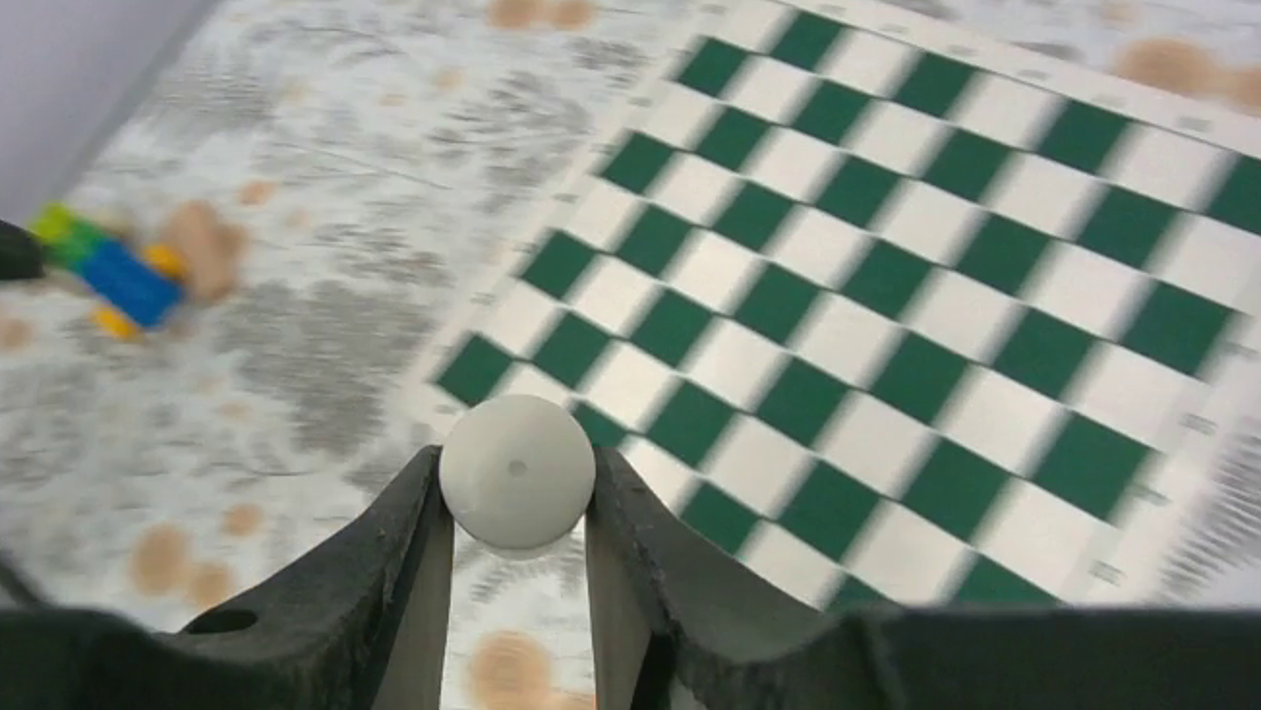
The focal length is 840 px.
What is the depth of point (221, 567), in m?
0.45
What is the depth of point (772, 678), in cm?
4.4
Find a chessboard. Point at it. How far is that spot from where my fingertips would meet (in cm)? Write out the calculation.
Where the fingertips would meet: at (517, 466), depth ≈ 14.9 cm
Chessboard: at (909, 266), depth ≈ 40.0 cm
Forward = object depth - fingertip depth = 40.0 - 14.9 = 25.1 cm
Right of the fingertips ≈ 18.7 cm
Down from the fingertips ≈ -6.5 cm
Distance = sqrt(forward^2 + right^2 + down^2) = sqrt(25.1^2 + 18.7^2 + (-6.5)^2) = 32.0 cm
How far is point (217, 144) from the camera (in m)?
0.58
